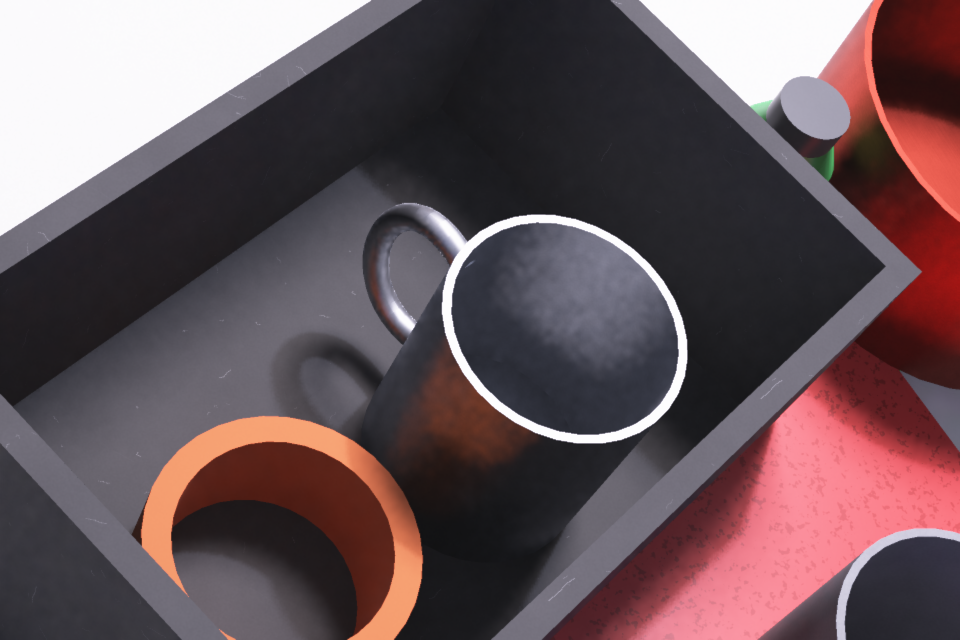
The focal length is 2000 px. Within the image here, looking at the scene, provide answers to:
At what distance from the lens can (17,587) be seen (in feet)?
2.055

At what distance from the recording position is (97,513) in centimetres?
57.1

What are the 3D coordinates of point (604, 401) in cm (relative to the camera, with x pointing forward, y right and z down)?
(74.5, 4.6, 3.0)

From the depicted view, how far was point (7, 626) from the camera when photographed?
652 mm

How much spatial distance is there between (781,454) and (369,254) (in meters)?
0.196

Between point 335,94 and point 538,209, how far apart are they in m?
0.140

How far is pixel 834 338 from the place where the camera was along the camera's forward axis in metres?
0.690

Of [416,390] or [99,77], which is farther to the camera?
[99,77]

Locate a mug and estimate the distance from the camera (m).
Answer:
[538,354], 0.765 m

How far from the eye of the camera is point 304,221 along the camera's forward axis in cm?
78.6

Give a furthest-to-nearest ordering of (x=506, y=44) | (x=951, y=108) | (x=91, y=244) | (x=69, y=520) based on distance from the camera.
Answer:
1. (x=951, y=108)
2. (x=506, y=44)
3. (x=91, y=244)
4. (x=69, y=520)

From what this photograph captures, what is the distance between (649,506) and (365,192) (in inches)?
8.90

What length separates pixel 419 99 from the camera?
2.633 feet

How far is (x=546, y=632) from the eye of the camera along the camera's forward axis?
59.9cm

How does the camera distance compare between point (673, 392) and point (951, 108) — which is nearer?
point (673, 392)

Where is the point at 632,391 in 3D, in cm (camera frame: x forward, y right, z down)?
(72.3, 5.5, 2.6)

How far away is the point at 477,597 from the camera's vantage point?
729 mm

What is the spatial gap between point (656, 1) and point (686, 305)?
0.589 feet
